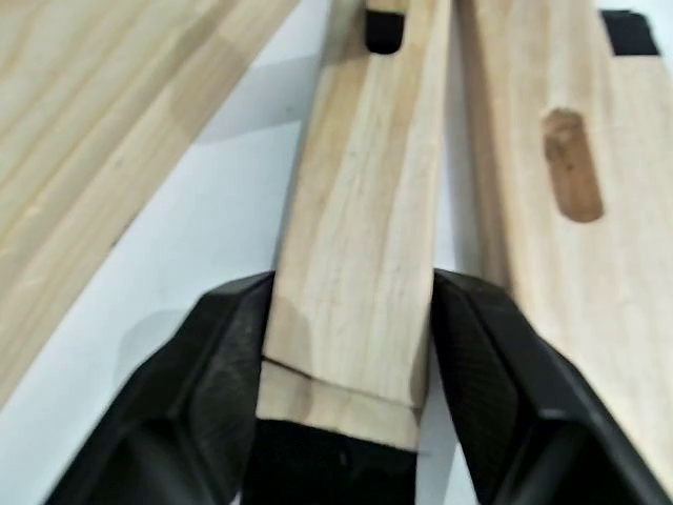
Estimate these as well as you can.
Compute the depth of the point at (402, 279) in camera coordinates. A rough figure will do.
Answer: Approx. 9 centimeters
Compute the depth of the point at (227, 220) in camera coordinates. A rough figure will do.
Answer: Approx. 11 centimeters
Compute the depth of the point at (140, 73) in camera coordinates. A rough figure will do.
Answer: Approx. 11 centimeters
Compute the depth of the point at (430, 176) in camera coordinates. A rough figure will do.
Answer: Approx. 9 centimeters
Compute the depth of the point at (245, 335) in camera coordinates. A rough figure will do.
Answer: Approx. 7 centimeters
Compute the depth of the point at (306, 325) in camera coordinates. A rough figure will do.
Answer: Approx. 8 centimeters
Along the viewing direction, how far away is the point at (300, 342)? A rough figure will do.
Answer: Approx. 8 centimeters
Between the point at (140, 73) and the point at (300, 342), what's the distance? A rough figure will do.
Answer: Approx. 10 centimeters
